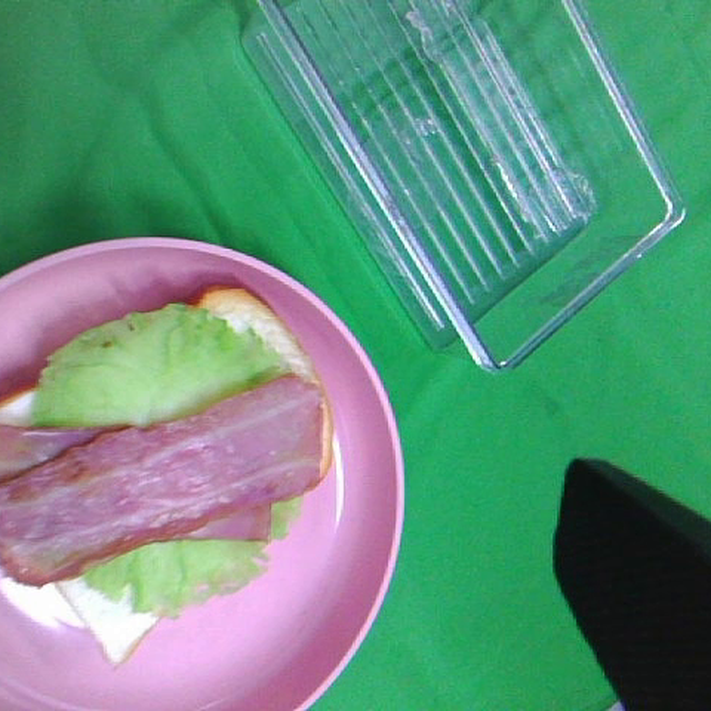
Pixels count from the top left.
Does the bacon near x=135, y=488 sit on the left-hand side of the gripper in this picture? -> yes
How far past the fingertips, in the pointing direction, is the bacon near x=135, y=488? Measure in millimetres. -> 137 millimetres
